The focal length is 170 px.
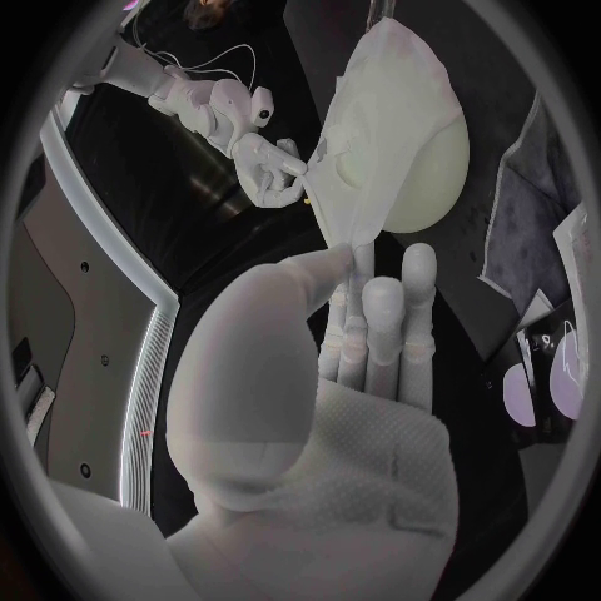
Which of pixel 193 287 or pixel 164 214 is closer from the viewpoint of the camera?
pixel 164 214

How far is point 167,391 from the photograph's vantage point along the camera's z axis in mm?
893

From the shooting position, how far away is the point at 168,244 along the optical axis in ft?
3.37

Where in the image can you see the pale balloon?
(420,164)

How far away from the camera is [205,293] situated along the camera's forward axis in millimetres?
1170

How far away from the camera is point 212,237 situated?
110.9cm

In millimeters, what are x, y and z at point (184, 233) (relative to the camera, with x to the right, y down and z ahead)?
(-865, -399, 1022)

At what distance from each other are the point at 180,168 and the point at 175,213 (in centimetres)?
26.2

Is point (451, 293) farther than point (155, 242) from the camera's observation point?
No

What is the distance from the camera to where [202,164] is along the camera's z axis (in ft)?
2.59

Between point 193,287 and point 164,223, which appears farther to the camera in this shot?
point 193,287

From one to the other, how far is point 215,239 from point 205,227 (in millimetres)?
109

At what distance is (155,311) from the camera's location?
1043mm

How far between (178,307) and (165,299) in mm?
138

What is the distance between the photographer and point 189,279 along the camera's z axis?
1.27m

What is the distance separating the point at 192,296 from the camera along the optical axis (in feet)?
4.10

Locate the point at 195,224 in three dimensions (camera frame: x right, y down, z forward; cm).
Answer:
(-75.9, -43.5, 101.1)

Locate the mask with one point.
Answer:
(376, 139)

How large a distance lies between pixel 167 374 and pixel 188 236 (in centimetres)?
83.0
